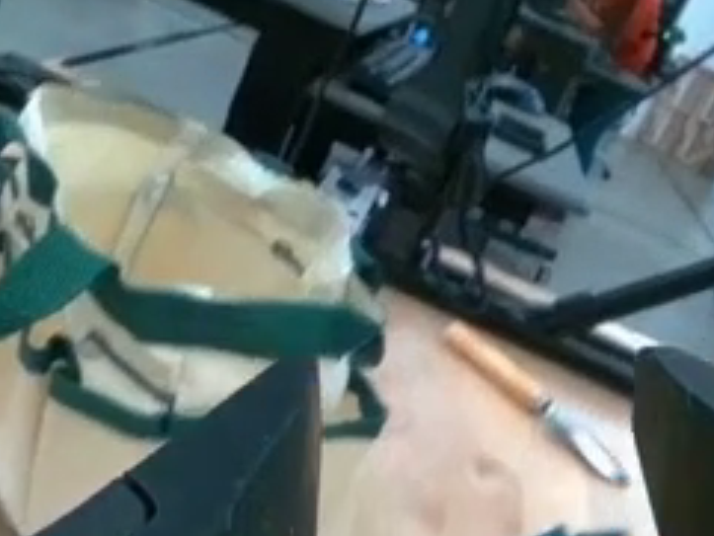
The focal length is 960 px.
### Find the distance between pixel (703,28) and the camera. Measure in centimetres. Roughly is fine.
around 491 centimetres

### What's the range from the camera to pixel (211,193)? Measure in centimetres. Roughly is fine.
around 44 centimetres

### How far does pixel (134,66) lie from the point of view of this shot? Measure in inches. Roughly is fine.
around 158 inches

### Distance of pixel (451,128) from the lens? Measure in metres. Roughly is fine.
around 0.74 metres

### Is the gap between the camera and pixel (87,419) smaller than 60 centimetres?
yes

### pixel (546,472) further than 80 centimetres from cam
no

